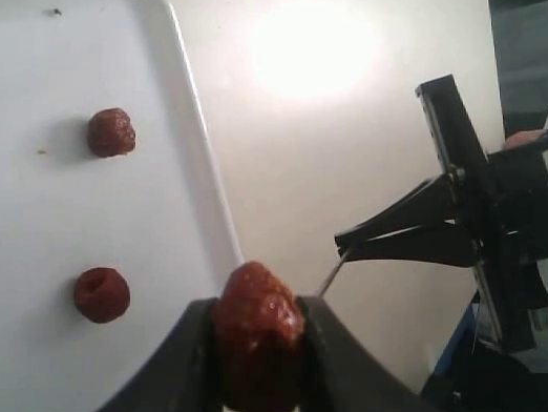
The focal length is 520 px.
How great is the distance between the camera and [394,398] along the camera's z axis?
0.076m

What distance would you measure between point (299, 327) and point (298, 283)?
1.027 ft

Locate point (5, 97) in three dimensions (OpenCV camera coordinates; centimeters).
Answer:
(-12.0, -4.9, 22.7)

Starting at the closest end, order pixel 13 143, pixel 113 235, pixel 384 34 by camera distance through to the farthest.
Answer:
1. pixel 13 143
2. pixel 113 235
3. pixel 384 34

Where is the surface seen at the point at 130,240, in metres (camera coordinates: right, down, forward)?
(-0.079, 0.019, 0.281)

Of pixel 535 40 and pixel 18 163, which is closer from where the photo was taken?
pixel 18 163

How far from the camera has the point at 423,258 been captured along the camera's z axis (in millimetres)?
276

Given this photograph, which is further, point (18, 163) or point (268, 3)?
point (268, 3)

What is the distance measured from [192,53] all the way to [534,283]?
230mm

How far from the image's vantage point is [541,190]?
0.831 ft

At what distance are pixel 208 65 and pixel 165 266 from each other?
131mm

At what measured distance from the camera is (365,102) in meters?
0.497

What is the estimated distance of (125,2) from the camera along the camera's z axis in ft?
0.909

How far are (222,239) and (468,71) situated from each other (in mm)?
524

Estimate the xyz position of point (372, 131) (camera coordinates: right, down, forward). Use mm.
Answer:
(95, -72, 509)

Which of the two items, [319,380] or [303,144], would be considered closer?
[319,380]

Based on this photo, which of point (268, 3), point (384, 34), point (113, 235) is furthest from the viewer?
point (384, 34)

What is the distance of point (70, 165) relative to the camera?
25.2cm

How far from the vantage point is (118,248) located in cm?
27.5

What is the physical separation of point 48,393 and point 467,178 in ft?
0.757

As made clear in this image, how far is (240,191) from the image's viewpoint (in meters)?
0.358

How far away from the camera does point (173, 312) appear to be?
1.007ft

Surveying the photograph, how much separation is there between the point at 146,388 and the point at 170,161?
23.4cm
